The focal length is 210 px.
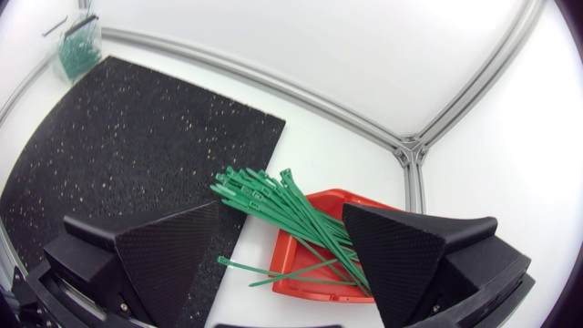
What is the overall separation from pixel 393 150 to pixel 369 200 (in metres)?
0.345

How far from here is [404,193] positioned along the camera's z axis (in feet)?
1.517

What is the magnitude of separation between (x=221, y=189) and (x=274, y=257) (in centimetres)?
11.6

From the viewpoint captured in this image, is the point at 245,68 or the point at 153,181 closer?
the point at 153,181

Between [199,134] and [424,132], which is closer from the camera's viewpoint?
[199,134]

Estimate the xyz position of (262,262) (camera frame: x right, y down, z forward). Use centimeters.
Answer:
(-3.2, 17.1, 29.2)

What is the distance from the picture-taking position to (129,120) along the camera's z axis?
33.9cm

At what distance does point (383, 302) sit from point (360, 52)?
0.467 m

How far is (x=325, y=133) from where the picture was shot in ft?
1.607

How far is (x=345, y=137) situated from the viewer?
0.505 meters

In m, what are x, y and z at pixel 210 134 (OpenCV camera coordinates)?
(-0.139, -0.037, 0.380)

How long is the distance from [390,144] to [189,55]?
0.608 m

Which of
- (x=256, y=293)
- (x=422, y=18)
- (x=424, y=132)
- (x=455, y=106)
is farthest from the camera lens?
(x=424, y=132)

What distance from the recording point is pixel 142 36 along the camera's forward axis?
46.6 centimetres

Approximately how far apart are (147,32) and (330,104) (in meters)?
0.619

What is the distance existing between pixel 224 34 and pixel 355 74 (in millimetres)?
345

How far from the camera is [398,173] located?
0.496 metres

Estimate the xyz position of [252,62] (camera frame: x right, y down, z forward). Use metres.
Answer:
(-0.079, -0.238, 0.501)

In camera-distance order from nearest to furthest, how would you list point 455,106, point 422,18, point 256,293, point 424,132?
point 256,293
point 422,18
point 455,106
point 424,132

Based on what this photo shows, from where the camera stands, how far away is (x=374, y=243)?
72 mm

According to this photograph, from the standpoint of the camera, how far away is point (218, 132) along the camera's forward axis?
1.270 feet

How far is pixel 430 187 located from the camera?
16.54 inches

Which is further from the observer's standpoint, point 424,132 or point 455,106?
point 424,132
